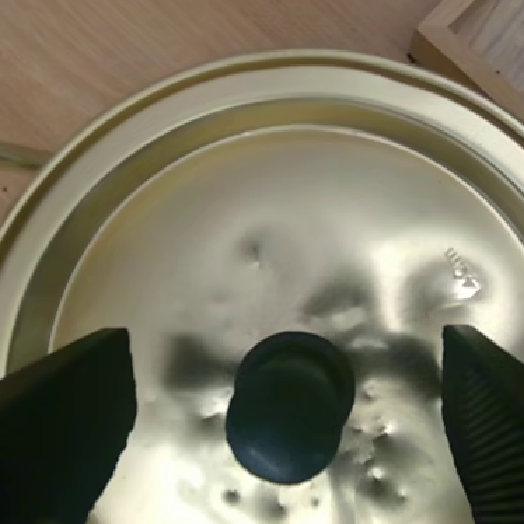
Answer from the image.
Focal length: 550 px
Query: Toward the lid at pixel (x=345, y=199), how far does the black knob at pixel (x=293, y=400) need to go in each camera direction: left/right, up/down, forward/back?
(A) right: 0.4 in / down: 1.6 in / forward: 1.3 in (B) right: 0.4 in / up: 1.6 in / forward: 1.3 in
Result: (B) right: 0.4 in / up: 1.6 in / forward: 1.3 in
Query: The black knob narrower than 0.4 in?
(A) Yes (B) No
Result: (B) No
